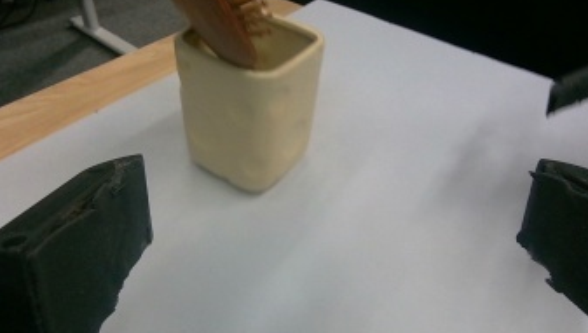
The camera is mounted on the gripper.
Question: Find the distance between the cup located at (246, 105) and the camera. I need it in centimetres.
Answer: 23.5 centimetres

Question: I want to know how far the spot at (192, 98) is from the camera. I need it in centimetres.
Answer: 25.8 centimetres

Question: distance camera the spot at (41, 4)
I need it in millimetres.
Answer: 1801 millimetres

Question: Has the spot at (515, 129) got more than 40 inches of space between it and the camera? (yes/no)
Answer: No

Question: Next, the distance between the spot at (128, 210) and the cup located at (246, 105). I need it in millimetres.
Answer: 162 millimetres

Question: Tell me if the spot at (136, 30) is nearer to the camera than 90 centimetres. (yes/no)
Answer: No

